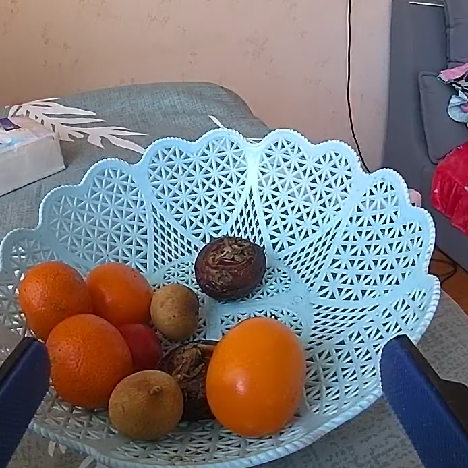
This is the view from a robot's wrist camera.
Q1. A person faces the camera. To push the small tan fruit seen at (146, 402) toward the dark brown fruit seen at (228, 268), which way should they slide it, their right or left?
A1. left

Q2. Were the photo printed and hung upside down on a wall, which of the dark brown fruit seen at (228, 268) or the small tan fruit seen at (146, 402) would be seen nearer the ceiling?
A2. the small tan fruit

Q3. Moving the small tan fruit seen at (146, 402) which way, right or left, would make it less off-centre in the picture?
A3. right

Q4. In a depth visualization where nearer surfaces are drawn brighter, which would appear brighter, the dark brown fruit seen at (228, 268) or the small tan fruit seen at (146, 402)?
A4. the small tan fruit

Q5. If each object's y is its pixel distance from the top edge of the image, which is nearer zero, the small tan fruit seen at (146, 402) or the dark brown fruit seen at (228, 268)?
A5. the dark brown fruit

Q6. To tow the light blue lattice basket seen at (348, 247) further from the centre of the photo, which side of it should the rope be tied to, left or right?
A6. right

